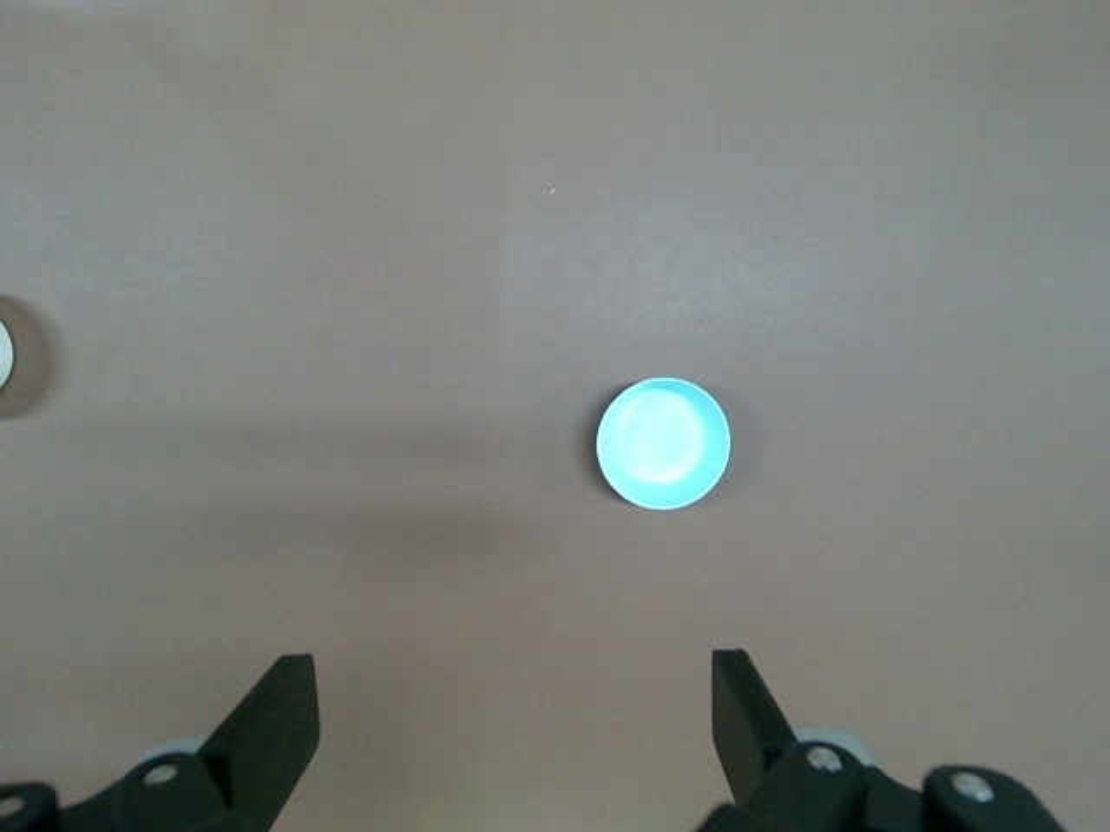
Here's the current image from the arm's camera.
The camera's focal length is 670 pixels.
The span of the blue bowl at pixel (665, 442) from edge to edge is 12 centimeters.
